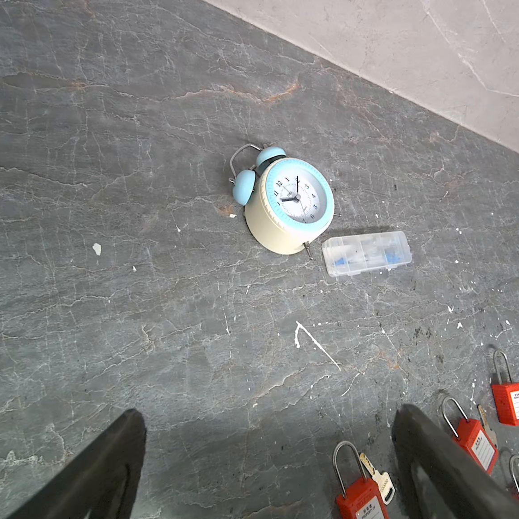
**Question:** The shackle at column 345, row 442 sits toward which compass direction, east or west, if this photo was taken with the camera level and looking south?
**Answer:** west

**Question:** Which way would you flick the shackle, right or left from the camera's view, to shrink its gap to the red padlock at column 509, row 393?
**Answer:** right

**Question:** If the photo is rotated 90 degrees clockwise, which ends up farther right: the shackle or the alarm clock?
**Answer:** the alarm clock

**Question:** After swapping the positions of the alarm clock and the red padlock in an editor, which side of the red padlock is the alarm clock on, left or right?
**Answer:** right

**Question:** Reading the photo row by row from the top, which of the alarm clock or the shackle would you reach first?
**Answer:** the alarm clock

